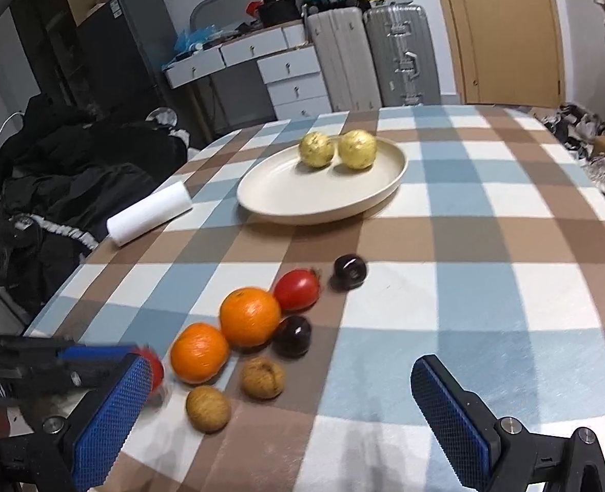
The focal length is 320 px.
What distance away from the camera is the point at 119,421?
2.86 inches

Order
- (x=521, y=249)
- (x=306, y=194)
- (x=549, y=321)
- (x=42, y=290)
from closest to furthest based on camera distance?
(x=549, y=321) < (x=521, y=249) < (x=306, y=194) < (x=42, y=290)

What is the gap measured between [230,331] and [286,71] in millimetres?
1906

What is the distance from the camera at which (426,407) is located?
94 mm

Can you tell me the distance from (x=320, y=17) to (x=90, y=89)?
1955 millimetres

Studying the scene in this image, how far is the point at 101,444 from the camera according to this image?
6.0 cm

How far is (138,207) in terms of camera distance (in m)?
0.41

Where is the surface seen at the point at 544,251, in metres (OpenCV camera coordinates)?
(0.210, 0.000, 0.213)

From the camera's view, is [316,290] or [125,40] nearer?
[316,290]

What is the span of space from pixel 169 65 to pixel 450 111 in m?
1.98

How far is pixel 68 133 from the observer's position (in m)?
0.68

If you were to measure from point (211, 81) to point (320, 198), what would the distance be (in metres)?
2.35

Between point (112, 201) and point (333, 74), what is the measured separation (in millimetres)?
1507

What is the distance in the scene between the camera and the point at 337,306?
0.766ft

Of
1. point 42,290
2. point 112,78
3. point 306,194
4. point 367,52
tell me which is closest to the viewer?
point 306,194

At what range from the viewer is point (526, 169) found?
317mm

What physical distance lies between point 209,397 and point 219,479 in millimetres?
52

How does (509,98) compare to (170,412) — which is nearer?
(170,412)

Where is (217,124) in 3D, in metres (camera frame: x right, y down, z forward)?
(-0.679, -1.011, 2.399)

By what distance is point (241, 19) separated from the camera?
186.4cm

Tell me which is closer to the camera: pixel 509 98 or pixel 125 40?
pixel 125 40

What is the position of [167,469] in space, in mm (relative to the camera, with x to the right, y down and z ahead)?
(-86, 143, 151)

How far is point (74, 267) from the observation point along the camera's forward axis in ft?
2.17
